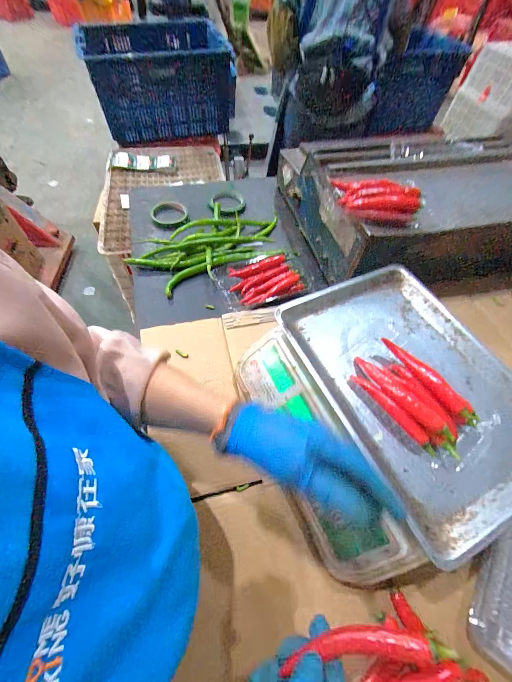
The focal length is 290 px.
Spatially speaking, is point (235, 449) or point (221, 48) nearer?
point (235, 449)

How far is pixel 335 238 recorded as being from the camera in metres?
0.547

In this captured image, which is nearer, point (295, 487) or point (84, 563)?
point (84, 563)

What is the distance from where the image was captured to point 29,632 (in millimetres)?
138

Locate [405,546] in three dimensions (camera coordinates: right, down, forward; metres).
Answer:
(0.160, 0.219, 0.311)

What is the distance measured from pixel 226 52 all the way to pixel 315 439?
1.436 m

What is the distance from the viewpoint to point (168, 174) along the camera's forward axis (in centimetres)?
115.7

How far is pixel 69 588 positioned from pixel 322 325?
37.2 cm

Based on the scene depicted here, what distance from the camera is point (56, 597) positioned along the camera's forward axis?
0.494 feet

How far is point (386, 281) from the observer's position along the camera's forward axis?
47.1cm

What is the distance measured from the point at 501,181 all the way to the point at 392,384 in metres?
0.562

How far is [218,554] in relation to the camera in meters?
0.363

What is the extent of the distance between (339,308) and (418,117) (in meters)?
1.715

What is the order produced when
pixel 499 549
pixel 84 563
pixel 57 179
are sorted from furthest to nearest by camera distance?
1. pixel 57 179
2. pixel 499 549
3. pixel 84 563

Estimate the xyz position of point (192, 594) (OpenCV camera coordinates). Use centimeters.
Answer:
(-5.9, 23.6, 27.1)

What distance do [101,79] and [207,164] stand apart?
534mm

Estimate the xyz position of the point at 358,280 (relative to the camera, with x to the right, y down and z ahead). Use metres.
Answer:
(0.163, -0.096, 0.462)

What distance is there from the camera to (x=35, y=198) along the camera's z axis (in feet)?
6.417

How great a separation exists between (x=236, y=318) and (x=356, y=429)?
0.963 feet

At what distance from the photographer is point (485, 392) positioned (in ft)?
1.267

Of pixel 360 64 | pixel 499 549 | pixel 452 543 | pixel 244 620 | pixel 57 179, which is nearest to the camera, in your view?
pixel 452 543

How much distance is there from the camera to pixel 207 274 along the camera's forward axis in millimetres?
599

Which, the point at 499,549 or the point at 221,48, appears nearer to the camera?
the point at 499,549
